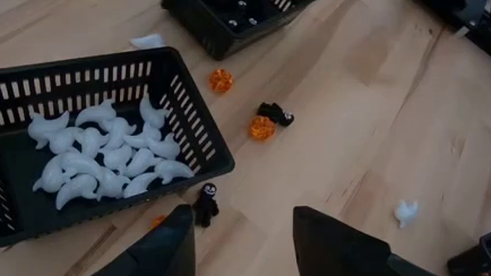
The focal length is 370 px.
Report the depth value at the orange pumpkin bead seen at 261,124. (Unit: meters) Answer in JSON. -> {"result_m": 0.348}
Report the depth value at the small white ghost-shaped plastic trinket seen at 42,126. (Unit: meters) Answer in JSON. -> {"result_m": 0.265}
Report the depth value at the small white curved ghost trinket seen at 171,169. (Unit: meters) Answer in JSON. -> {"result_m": 0.283}
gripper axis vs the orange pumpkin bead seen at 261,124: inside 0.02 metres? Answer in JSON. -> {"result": false}
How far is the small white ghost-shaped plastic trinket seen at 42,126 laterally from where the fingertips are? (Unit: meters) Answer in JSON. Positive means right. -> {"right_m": -0.138}
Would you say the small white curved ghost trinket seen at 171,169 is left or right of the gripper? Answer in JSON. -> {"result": "left"}
